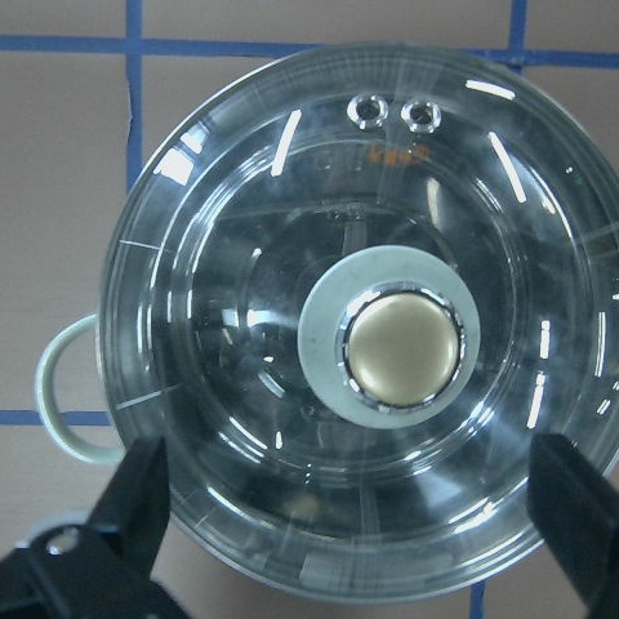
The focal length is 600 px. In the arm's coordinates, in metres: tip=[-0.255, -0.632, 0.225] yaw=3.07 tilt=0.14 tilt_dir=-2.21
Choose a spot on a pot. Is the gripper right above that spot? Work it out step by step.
Pot: at (377, 277)
Where the gripper would land: (325, 398)
Error right in the picture ≈ 0.019 m
Error up in the picture ≈ 0.043 m
Picture right, in the arm's axes = (cos(yaw), sin(yaw)) = (cos(3.07), sin(3.07)) = (-0.997, 0.072)
Picture up, in the arm's axes = (-sin(yaw), cos(yaw)) = (-0.072, -0.997)
Move = error right * picture right + error up * picture up = 0.019 * (-0.997, 0.072) + 0.043 * (-0.072, -0.997) = (-0.022, -0.042) m
Goal = tip + move = (-0.255, -0.632) + (-0.022, -0.042) = (-0.277, -0.674) m
Length of the move = sqrt((-0.022)^2 + (-0.042)^2) = 0.047 m
Lined up (within 0.02 m)? 0.047 >= 0.02, so no
